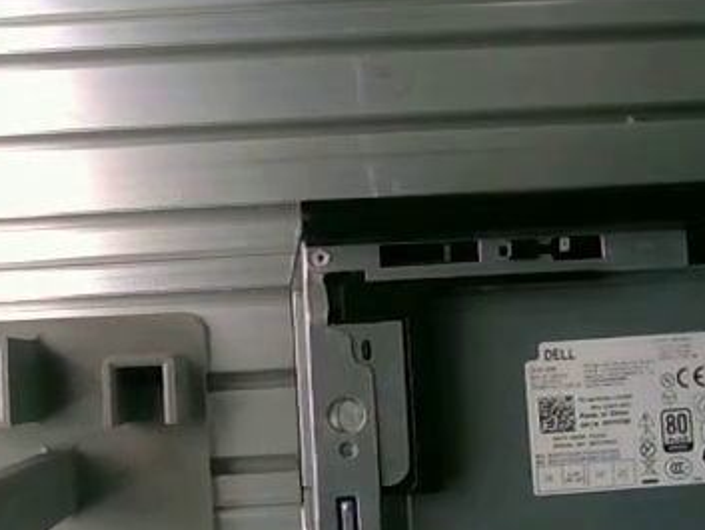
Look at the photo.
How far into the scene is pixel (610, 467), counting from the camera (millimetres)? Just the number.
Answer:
222
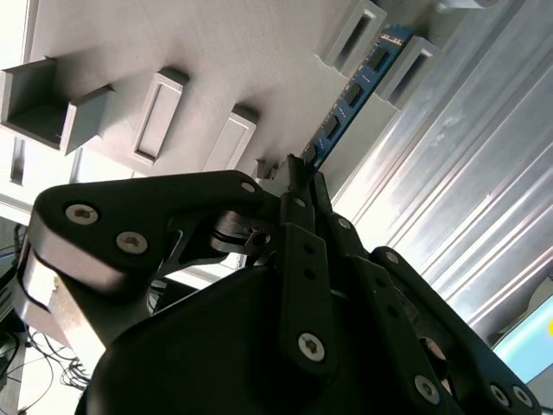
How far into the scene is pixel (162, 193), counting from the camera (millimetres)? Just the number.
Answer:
95
